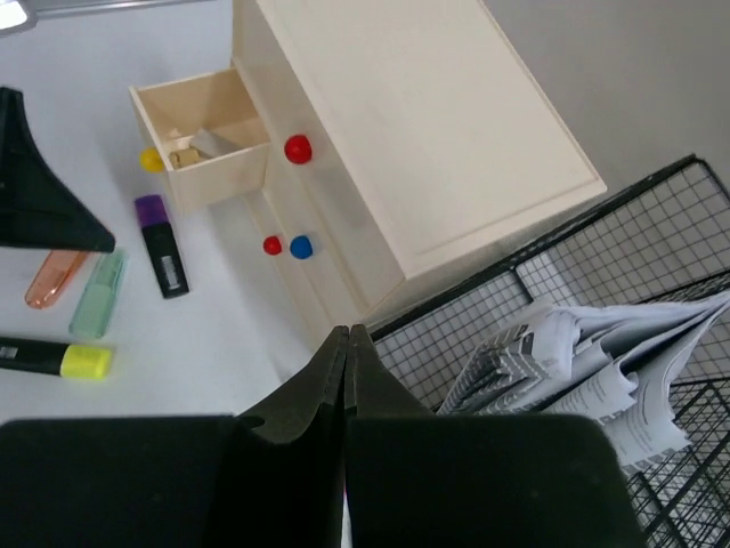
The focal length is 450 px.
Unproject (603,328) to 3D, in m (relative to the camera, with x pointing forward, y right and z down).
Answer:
(0.256, 0.135, 0.029)

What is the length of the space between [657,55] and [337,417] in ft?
1.60

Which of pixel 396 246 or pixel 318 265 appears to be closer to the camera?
pixel 396 246

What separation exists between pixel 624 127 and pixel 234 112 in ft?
1.27

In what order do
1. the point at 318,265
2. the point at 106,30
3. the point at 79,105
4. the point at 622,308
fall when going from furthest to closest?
the point at 106,30, the point at 79,105, the point at 318,265, the point at 622,308

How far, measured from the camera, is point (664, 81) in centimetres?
41.4

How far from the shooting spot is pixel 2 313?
381 millimetres

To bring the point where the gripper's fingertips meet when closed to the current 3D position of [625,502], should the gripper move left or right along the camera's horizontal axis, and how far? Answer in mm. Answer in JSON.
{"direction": "right", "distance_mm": 23}

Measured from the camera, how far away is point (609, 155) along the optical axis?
0.48m

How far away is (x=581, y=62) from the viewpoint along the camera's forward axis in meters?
0.47

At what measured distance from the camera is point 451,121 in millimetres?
282

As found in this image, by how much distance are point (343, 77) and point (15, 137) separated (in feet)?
0.69

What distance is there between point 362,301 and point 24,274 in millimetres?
318

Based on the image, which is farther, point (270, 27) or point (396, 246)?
point (270, 27)

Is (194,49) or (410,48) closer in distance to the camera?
(410,48)

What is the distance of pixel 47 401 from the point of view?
37.0cm

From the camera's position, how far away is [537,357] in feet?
0.82

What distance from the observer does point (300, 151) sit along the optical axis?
0.28 meters

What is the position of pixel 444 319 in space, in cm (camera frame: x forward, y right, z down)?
(50.4, 8.6, 4.7)

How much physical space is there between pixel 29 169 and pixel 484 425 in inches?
13.89

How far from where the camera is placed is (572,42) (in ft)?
1.56

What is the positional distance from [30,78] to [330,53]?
381 millimetres

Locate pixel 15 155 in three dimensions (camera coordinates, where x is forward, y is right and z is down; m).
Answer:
(0.282, -0.223, -0.077)

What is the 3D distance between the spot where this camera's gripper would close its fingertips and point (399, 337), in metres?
0.34

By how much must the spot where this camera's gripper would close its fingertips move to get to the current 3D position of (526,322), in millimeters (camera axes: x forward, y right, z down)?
(110, 97, 7)

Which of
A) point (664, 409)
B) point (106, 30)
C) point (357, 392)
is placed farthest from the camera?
point (106, 30)

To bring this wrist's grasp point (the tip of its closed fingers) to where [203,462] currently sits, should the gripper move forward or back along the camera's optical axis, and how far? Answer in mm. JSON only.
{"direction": "back", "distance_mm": 118}
